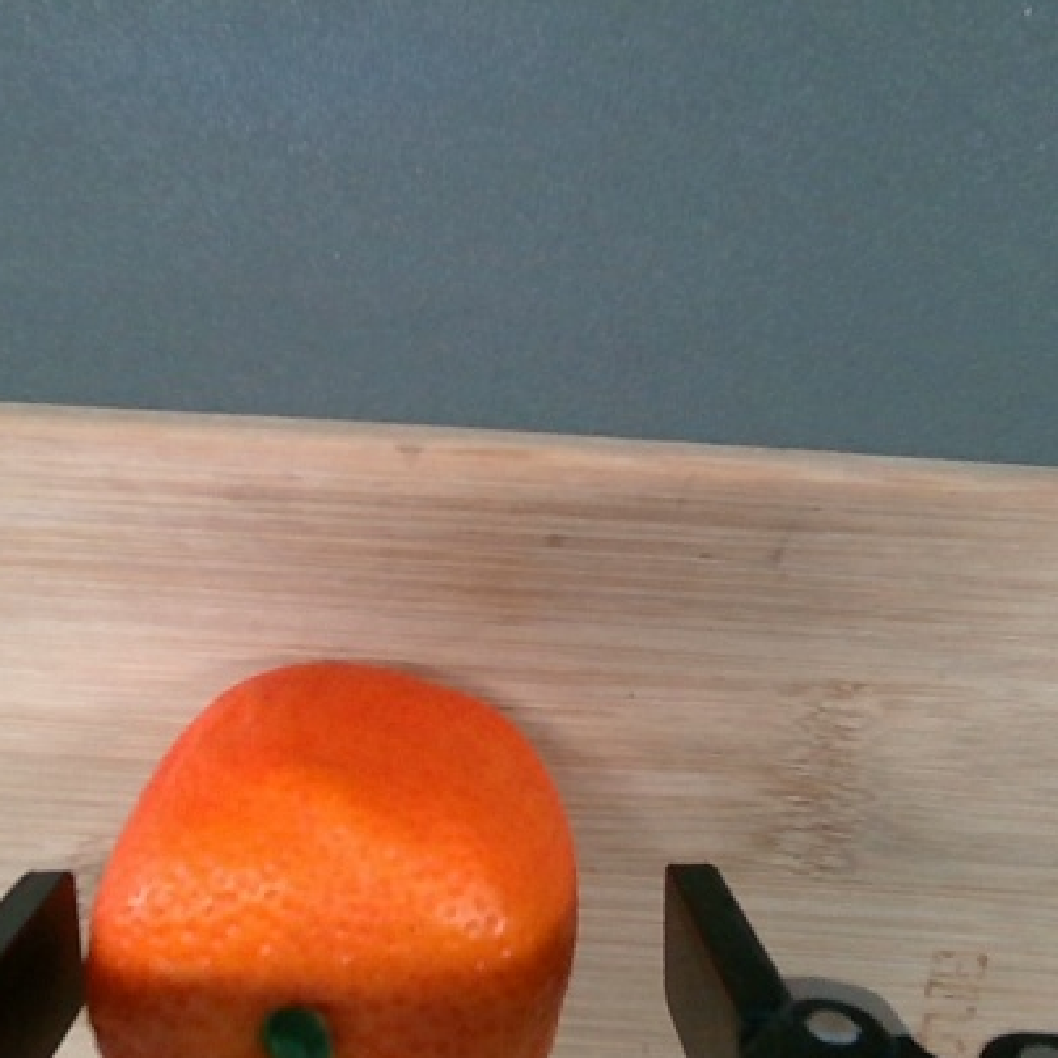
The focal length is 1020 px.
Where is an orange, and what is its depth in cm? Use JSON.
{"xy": [339, 907], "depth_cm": 12.2}
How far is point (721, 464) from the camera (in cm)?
16.1
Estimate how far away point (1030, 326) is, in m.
0.16
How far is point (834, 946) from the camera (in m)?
0.18
